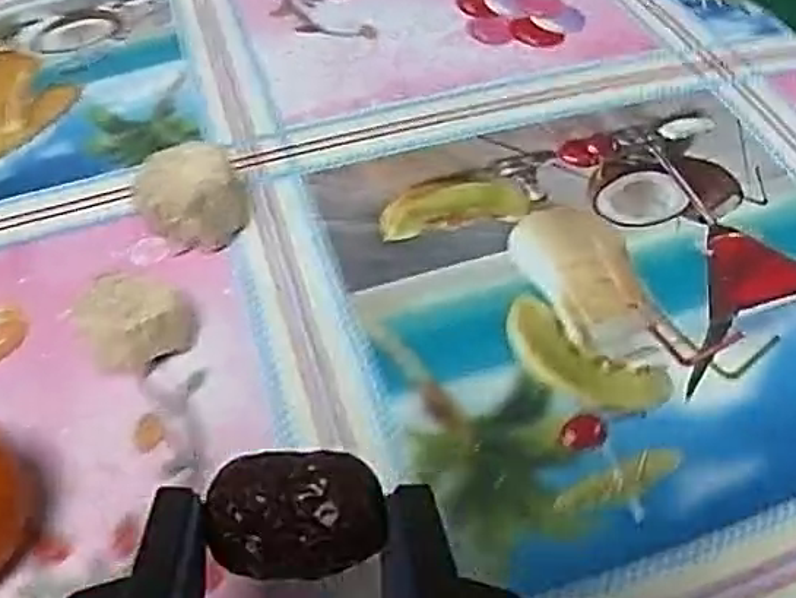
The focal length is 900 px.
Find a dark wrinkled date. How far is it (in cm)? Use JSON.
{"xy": [297, 515], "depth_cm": 11.3}
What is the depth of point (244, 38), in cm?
28.0
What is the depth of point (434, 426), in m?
0.165
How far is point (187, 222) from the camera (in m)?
0.200
